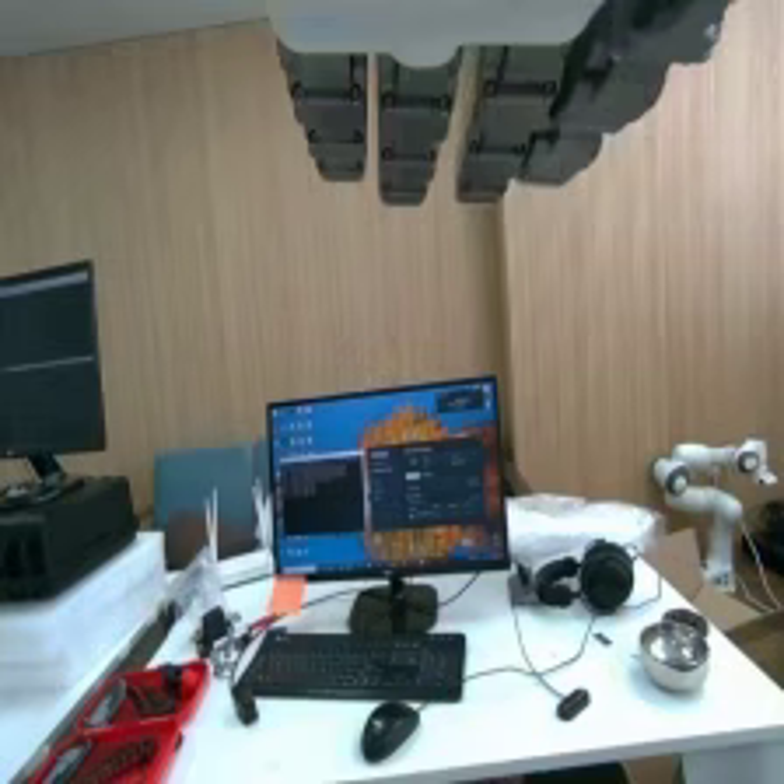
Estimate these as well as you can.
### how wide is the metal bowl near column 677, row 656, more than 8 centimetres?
Yes

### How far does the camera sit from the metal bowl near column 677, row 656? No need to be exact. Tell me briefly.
The distance between the lens and the metal bowl near column 677, row 656 is 80 centimetres.

